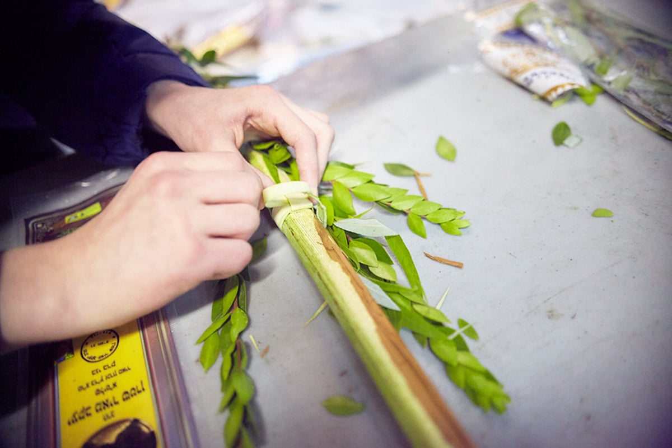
Tell which is farther away: the fallen leaf fragment at pixel [342, 405] or the twig at pixel [444, 261]. Answer in a sentence.
That's the twig.
Please report the distance between the lens and the green leaf at pixel [365, 227]. Tell me briefly.
0.298 m, roughly.
What's the physical length of the twig at pixel [444, 261]? Answer in a sentence.
I'd put the twig at pixel [444, 261] at 0.029 m.
